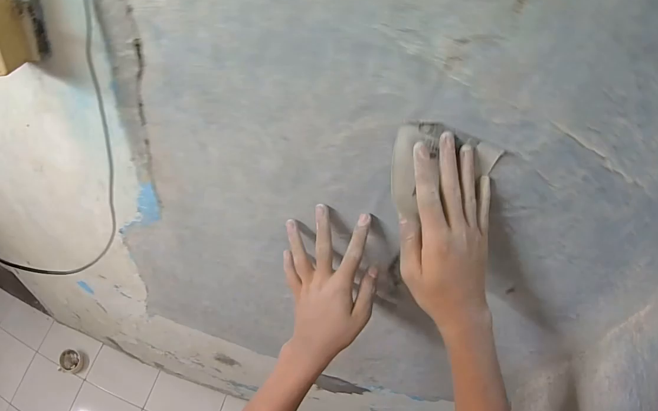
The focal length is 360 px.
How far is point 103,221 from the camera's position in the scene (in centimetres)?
53.3

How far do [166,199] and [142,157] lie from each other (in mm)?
76

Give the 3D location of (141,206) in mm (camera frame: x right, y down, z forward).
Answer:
(-270, -1, 478)

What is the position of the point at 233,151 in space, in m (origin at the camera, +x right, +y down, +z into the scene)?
(-0.103, -0.060, 0.385)

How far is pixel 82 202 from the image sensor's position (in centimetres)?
50.5

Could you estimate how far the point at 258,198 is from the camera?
0.43 metres

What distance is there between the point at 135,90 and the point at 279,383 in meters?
0.36

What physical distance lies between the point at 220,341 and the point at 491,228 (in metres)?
0.70

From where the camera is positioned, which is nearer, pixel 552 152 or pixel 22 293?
pixel 552 152

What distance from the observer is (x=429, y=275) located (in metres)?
0.32

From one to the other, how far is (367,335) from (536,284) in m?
0.34

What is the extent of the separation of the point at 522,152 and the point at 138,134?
41.8 cm

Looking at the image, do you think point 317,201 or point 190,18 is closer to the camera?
point 190,18

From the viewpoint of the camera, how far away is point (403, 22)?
25.5cm

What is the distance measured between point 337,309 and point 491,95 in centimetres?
27.4

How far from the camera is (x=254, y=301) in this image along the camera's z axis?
61.7cm

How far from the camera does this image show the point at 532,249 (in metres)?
0.40

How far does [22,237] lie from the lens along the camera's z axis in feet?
2.31

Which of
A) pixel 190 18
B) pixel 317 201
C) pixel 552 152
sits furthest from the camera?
pixel 317 201

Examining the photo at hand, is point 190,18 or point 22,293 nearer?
point 190,18

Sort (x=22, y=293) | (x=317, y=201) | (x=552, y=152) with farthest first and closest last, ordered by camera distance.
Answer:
1. (x=22, y=293)
2. (x=317, y=201)
3. (x=552, y=152)

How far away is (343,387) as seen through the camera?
889 mm

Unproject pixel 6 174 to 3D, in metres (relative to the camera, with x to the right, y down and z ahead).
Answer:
(-0.623, -0.075, 0.504)
